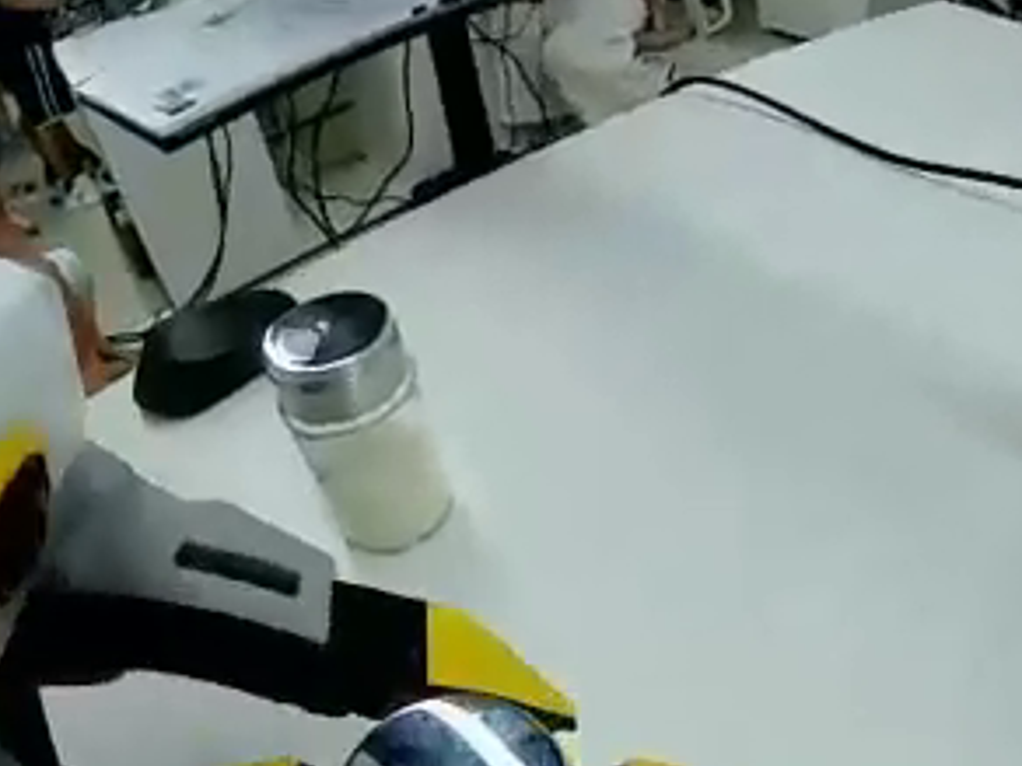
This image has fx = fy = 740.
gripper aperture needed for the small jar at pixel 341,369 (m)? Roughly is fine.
0.04
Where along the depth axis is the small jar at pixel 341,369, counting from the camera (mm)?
218
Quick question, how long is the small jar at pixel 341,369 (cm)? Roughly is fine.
9
